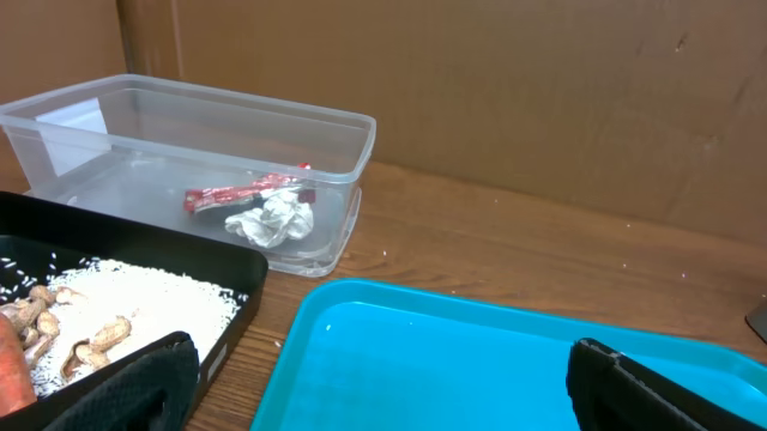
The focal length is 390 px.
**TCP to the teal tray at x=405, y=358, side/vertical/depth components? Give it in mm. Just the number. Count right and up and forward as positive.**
16, -153, 146

